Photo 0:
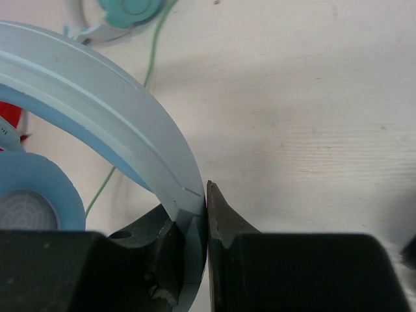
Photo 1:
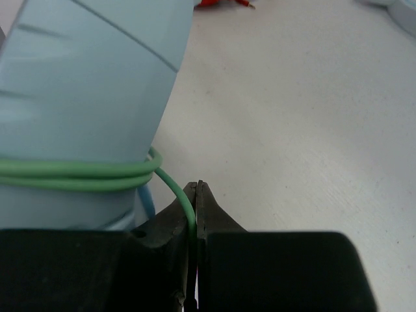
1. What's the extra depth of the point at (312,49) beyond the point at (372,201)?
around 7.8 centimetres
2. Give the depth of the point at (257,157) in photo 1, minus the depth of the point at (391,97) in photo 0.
10.4 centimetres
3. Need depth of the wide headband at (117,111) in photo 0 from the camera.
around 8.6 centimetres
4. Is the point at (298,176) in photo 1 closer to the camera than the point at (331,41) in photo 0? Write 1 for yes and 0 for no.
0
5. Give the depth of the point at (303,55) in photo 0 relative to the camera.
around 24.0 centimetres
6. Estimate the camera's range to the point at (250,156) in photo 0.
around 25.4 centimetres
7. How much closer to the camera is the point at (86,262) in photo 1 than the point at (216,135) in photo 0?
24.1 centimetres
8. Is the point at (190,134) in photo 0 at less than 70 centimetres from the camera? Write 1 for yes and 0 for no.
1
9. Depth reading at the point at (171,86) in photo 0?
around 30.4 centimetres
